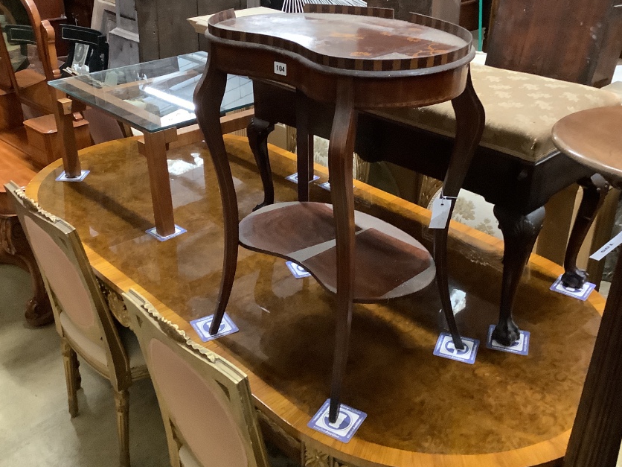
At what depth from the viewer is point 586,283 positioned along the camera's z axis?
1751mm

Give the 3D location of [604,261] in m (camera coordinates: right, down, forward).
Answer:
(1.17, 0.11, 2.44)

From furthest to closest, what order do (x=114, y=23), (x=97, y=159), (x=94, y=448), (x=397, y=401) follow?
(x=114, y=23) → (x=97, y=159) → (x=94, y=448) → (x=397, y=401)

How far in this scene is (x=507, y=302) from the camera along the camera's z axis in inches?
57.7

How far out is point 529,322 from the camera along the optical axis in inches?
63.3

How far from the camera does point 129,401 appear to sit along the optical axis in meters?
1.96

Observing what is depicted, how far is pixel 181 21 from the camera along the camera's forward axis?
3.21m

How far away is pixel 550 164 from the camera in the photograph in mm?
1365

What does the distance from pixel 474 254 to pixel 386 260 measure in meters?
0.55

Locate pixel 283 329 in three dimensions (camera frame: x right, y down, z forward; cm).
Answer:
(-7, 25, 159)

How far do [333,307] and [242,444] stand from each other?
0.64m

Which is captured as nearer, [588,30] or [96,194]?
[588,30]

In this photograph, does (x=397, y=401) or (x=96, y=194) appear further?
(x=96, y=194)

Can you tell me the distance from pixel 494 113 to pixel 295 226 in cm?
56

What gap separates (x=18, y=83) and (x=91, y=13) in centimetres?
221

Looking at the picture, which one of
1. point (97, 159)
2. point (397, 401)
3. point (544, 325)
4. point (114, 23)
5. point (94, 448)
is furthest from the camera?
point (114, 23)

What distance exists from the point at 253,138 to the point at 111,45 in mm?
2563

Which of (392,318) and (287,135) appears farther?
(287,135)

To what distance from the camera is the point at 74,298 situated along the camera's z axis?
1.64 metres

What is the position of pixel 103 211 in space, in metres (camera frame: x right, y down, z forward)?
(-0.73, -0.08, 2.17)

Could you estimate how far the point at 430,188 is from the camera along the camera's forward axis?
7.95 feet

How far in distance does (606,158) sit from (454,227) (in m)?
1.28

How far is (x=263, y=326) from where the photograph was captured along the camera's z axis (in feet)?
5.26
